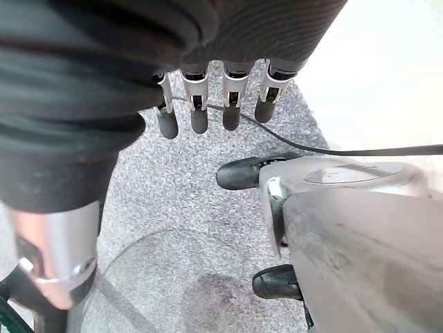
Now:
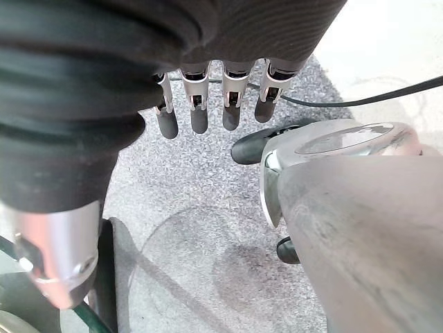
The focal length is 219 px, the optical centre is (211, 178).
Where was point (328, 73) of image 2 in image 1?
[314, 114]
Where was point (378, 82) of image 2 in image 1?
[357, 128]
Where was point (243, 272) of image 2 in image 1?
[214, 304]
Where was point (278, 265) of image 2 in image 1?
[252, 297]
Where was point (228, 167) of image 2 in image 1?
[212, 190]
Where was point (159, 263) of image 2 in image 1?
[123, 288]
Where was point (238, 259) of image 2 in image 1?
[211, 289]
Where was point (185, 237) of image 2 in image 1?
[157, 261]
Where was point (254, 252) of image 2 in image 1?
[228, 282]
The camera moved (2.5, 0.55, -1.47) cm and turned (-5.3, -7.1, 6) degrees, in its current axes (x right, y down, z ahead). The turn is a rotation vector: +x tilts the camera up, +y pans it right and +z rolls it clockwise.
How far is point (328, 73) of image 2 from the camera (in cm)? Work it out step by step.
In image 1: (314, 114)
Lens distortion: small
With the camera's turn undone = (314, 114) rotated by (5.3, 7.1, -6) degrees = (345, 73)
Parallax in x = 345 - 328 = 17 px
Pixels from centre = 345 - 211 = 134 px
Depth = (focal length * move right - pixels from centre * move ahead) / parallax = (219 * 2.5 - 134 * (-1.47)) / 17 = (547.5 - (-196.98)) / 17 = 744.48 / 17 = 43.8 cm
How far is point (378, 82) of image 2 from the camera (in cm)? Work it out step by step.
In image 1: (357, 128)
Lens distortion: small
With the camera's turn undone = (357, 128) rotated by (5.3, 7.1, -6) degrees = (397, 81)
Parallax in x = 397 - 378 = 19 px
Pixels from centre = 397 - 211 = 186 px
Depth = (focal length * move right - pixels from centre * move ahead) / parallax = (219 * 2.5 - 186 * (-1.47)) / 19 = (547.5 - (-273.42)) / 19 = 820.92 / 19 = 43.2 cm
